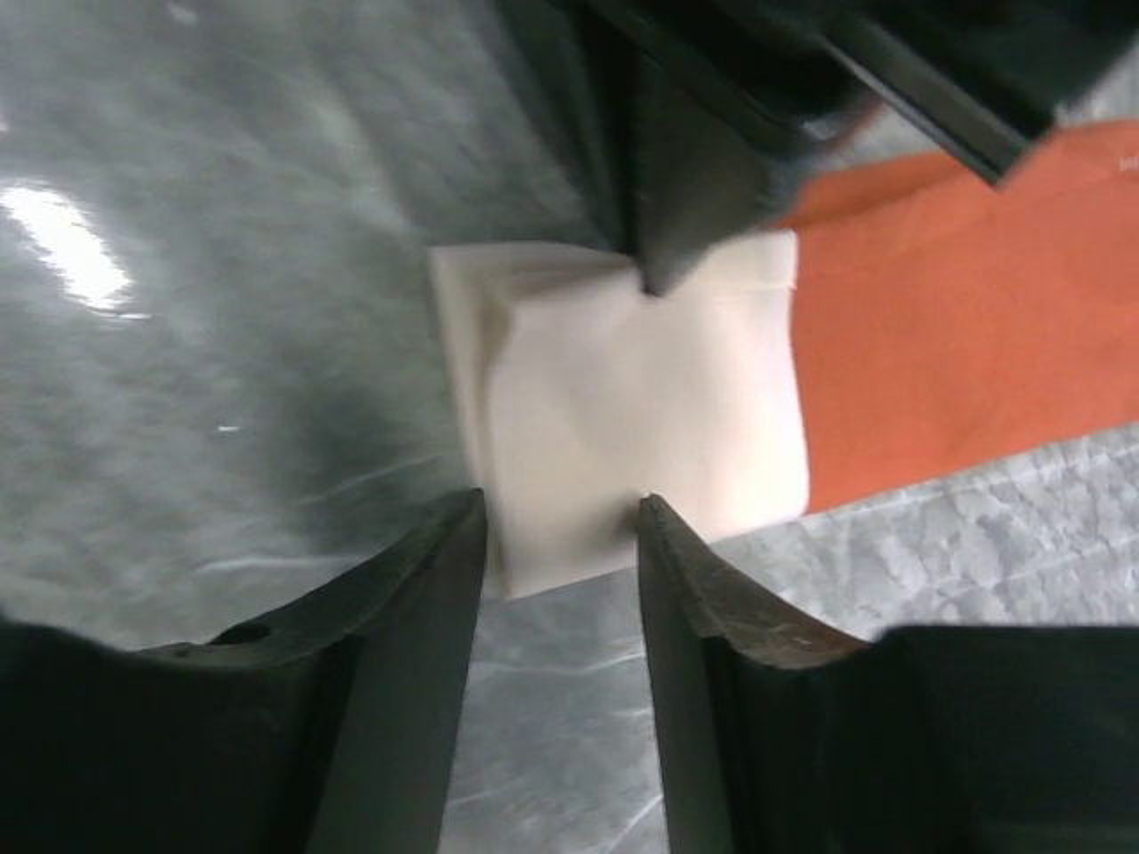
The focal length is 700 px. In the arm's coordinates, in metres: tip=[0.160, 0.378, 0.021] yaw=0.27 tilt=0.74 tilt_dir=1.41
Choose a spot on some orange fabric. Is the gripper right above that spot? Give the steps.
Orange fabric: pixel (967, 319)
Where the gripper would land: (550, 501)
Offset right in the picture ≈ 0.109 m
Offset up in the picture ≈ 0.037 m
Picture right, in the arm's axes = (cos(yaw), sin(yaw)) = (cos(0.27), sin(0.27)) = (0.964, 0.267)
Picture up, in the arm's axes = (-sin(yaw), cos(yaw)) = (-0.267, 0.964)
Move = offset right * picture right + offset up * picture up = 0.109 * (0.964, 0.267) + 0.037 * (-0.267, 0.964) = (0.095, 0.065) m
Target = tip + move = (0.160, 0.378) + (0.095, 0.065) = (0.255, 0.443) m
Distance to move = sqrt(0.095^2 + 0.065^2) = 0.115 m
Lined up (within 0.02 m)? 0.115 >= 0.02, so no
